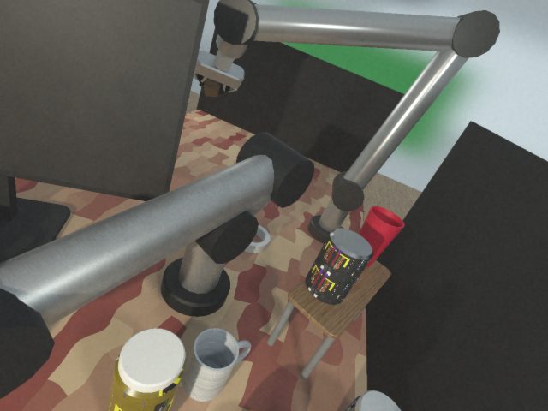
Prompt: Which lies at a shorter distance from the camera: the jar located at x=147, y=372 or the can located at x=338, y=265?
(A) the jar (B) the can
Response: A

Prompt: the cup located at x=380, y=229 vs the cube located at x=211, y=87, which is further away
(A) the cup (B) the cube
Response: B

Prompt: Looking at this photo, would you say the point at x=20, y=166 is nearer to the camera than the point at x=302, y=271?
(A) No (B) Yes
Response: B

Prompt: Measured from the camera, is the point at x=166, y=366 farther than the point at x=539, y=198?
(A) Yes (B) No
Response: B

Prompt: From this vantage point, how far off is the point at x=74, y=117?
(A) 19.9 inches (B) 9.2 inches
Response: A

